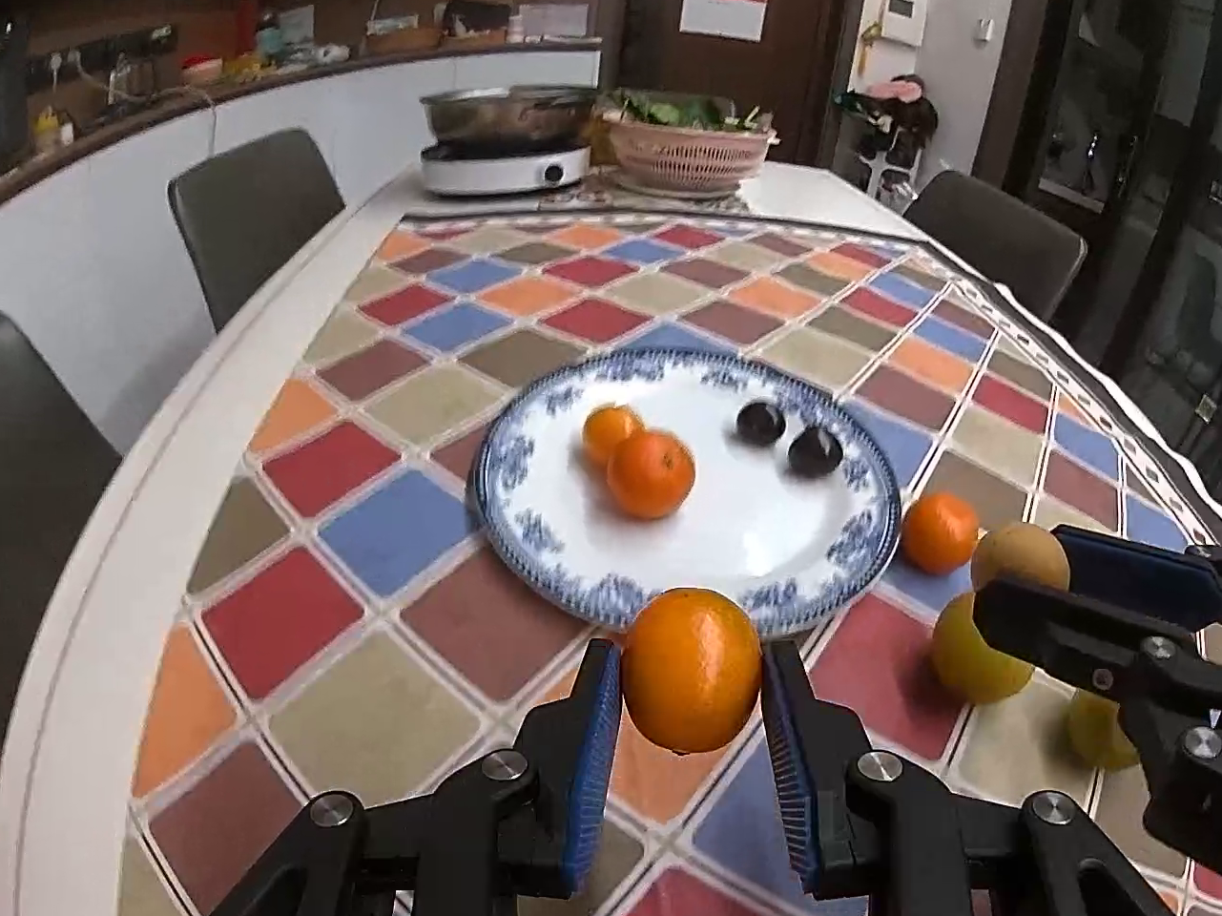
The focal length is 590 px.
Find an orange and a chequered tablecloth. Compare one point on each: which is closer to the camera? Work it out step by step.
Orange: at (693, 670), depth ≈ 11.0 cm
Chequered tablecloth: at (316, 471), depth ≈ 28.0 cm
Depths: 11.0 < 28.0
Closer to the camera: orange
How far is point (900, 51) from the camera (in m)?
1.705
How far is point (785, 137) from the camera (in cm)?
211.1
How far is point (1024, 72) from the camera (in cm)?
128.0
